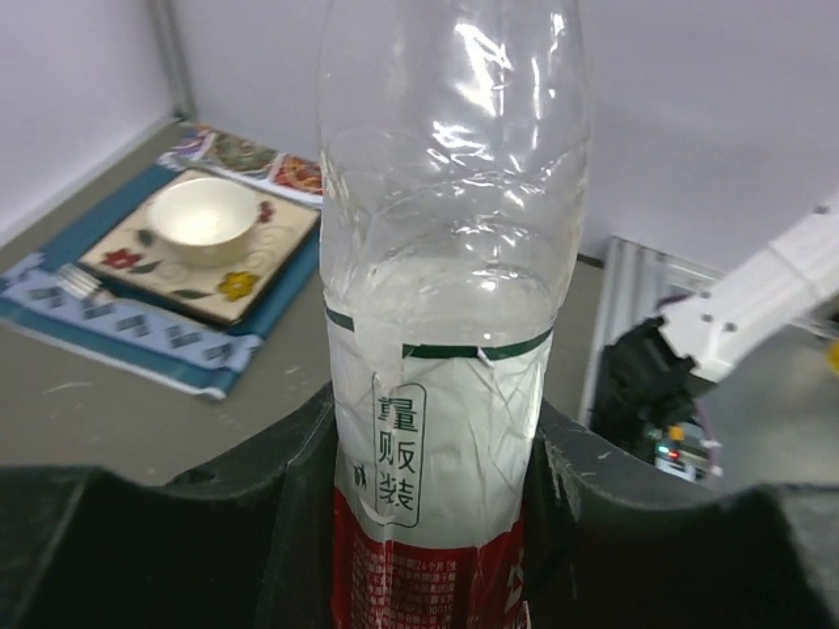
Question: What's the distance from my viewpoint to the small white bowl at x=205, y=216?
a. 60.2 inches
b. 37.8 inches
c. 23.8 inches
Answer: c.

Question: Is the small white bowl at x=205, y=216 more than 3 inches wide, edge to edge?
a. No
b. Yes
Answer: b.

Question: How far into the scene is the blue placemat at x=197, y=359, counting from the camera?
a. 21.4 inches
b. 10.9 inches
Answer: a.

